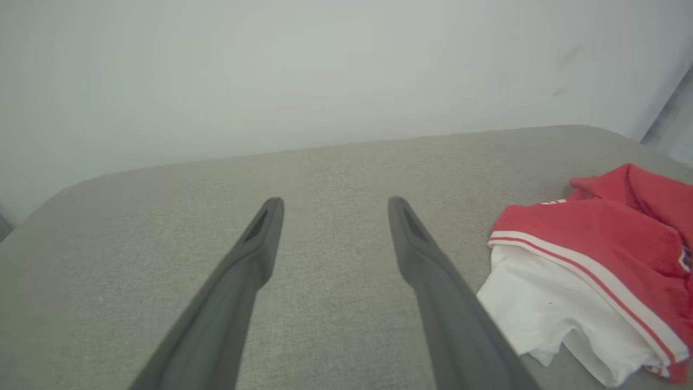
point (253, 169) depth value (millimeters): 407
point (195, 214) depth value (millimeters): 319
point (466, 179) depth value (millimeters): 369
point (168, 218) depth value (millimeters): 315
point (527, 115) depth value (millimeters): 724
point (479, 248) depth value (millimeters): 271
